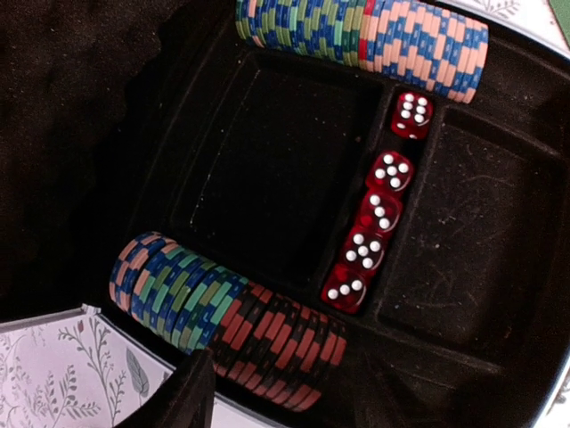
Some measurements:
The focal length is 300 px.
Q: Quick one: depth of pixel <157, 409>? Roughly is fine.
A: 57 mm
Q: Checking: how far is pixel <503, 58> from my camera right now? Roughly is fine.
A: 108 mm
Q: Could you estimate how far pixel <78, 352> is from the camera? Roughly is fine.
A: 160 mm
